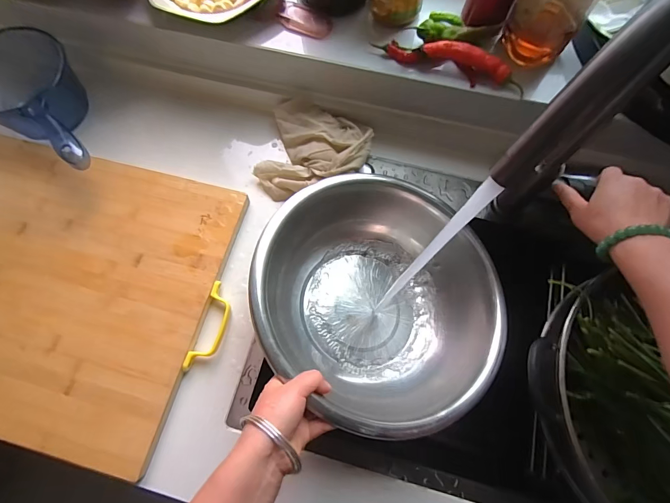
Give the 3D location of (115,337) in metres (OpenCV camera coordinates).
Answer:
(-0.299, 0.117, 0.476)

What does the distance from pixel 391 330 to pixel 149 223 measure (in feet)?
1.333

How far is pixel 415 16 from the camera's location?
52.4 centimetres

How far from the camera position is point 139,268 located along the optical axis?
0.506 meters

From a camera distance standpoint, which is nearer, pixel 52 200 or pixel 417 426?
pixel 417 426

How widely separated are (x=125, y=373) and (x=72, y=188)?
306mm

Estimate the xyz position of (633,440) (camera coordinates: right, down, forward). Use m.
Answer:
(0.359, 0.227, 0.421)

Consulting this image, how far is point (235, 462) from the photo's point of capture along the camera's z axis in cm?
29.3

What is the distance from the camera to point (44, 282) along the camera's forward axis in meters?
0.495

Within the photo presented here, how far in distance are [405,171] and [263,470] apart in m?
0.468

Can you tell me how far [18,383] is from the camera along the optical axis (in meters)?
0.449

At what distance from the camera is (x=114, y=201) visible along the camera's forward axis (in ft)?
1.756

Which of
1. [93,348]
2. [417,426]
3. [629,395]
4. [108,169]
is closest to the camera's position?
[417,426]

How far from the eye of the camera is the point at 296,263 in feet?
1.642

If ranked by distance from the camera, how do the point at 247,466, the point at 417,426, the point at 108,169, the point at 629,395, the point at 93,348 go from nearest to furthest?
1. the point at 247,466
2. the point at 417,426
3. the point at 629,395
4. the point at 93,348
5. the point at 108,169

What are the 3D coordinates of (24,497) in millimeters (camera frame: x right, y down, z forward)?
(-972, 769, 1094)

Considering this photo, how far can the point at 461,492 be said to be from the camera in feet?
1.421

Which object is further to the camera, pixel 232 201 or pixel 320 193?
pixel 232 201

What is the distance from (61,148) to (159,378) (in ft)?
1.152

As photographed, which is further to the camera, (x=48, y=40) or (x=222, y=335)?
(x=48, y=40)

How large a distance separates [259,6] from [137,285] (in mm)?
456

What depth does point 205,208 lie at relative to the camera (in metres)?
0.542

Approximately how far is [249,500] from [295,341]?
7.84 inches
